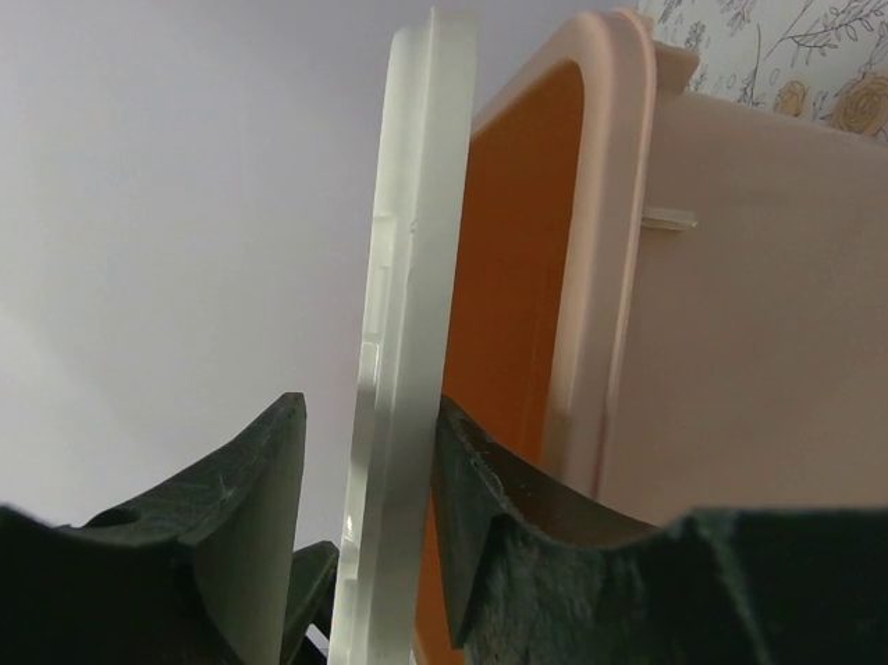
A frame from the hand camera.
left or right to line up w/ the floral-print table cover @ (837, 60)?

Right.

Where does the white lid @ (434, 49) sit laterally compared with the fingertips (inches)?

Right 0.5 in.

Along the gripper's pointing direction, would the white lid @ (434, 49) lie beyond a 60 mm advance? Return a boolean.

False

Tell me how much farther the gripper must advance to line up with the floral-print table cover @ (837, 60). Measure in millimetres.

Approx. 162 mm.

